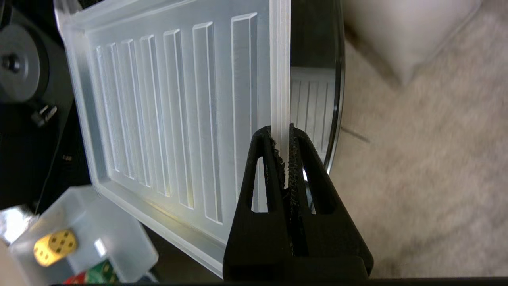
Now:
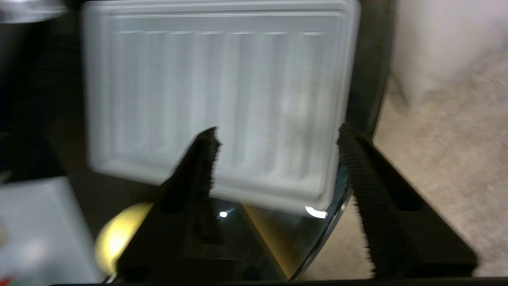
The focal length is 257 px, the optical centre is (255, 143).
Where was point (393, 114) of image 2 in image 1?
[391, 93]
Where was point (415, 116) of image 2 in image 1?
[411, 91]
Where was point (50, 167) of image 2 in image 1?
hidden
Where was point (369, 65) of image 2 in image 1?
[327, 42]
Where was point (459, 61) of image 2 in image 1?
[434, 33]
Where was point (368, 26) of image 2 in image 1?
[320, 15]
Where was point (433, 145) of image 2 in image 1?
[434, 114]
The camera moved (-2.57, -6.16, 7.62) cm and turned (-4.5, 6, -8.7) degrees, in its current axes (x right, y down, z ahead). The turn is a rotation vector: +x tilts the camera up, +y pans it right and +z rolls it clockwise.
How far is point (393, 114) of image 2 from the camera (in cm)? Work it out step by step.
Same point in image 1: (391, 93)
Lens distortion: small
Corrected for the turn = (391, 93) rotated by (4.5, -6, 8.7) degrees = (367, 93)
Shift in x = 367 - 393 = -26 px
Pixels from centre = 367 - 255 = 112 px
Depth = (focal length * move right - pixels from centre * move ahead) / shift = (257 * (-2.57) - 112 * 7.62) / (-26) = (-660.49 - 853.44) / (-26) = -1513.93 / (-26) = 58.2 cm
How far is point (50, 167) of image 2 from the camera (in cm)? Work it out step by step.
Same point in image 1: hidden, so can't triangulate
Estimated depth: about 36.1 cm
